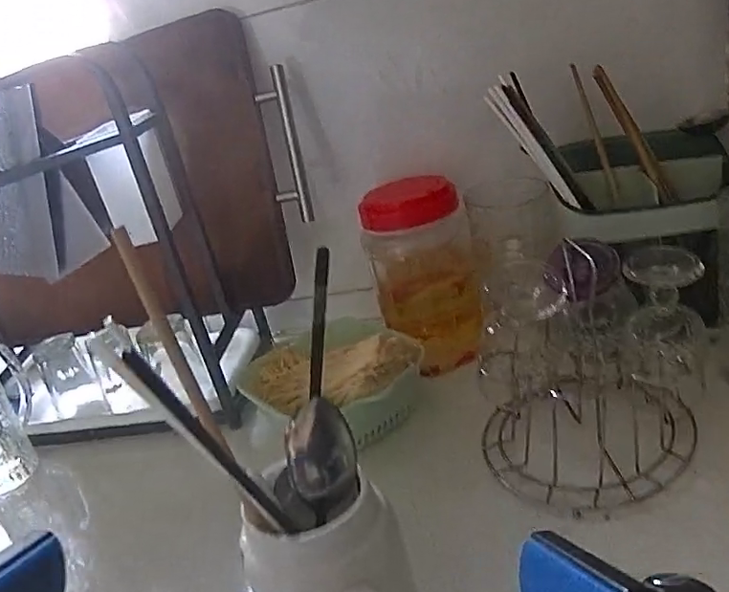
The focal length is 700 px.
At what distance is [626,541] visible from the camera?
423mm

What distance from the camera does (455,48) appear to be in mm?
631

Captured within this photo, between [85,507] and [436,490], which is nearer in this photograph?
[436,490]

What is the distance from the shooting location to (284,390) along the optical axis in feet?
1.970

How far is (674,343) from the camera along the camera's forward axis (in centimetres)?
47.3

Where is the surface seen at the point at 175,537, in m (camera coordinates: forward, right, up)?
(0.525, -0.149, -0.191)

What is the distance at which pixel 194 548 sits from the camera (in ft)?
1.668

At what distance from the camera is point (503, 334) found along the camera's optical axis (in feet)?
1.733

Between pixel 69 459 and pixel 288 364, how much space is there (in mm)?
261

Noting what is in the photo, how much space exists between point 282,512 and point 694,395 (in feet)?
1.146

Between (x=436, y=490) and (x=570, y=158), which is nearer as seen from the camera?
(x=436, y=490)

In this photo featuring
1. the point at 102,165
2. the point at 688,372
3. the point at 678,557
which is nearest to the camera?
the point at 678,557

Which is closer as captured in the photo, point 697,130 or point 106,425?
point 697,130

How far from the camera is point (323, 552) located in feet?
1.063

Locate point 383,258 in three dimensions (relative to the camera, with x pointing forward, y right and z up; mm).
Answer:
(637, 17, 34)

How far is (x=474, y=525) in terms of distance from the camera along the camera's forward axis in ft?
1.550

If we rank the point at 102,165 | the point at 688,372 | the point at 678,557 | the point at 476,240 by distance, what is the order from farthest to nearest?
the point at 476,240, the point at 102,165, the point at 688,372, the point at 678,557

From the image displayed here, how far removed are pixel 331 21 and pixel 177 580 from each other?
0.509m

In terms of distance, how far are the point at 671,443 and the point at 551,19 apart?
0.385m

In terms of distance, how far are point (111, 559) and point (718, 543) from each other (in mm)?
455

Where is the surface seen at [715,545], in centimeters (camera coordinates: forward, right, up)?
(39.8, 23.2, -15.5)

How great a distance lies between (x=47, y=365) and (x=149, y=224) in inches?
10.25

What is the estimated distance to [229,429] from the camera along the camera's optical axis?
2.142 ft
